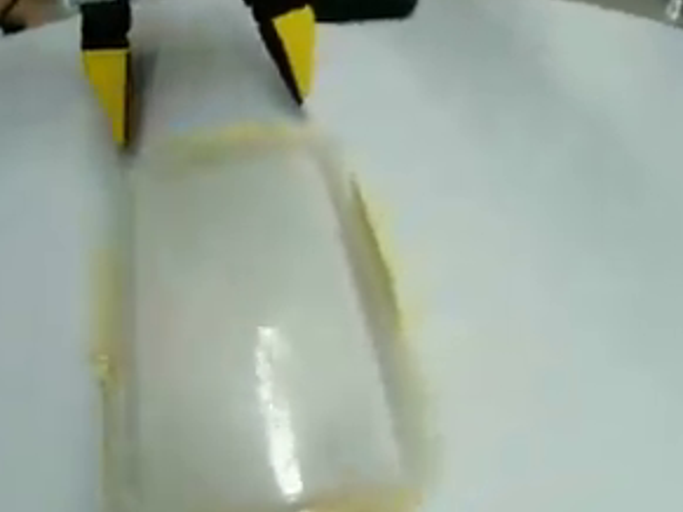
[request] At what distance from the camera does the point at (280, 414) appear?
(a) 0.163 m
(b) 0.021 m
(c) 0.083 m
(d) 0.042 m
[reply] a
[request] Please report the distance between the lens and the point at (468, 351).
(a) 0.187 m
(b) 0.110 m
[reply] a
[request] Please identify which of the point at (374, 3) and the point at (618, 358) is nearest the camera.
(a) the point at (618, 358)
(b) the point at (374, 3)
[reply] a
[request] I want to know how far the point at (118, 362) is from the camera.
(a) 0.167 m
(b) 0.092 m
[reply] a
